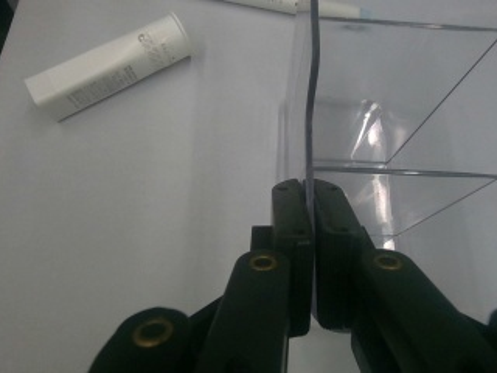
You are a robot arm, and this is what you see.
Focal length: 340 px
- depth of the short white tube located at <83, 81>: 7.1 inches
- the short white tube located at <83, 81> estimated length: 3.4 inches
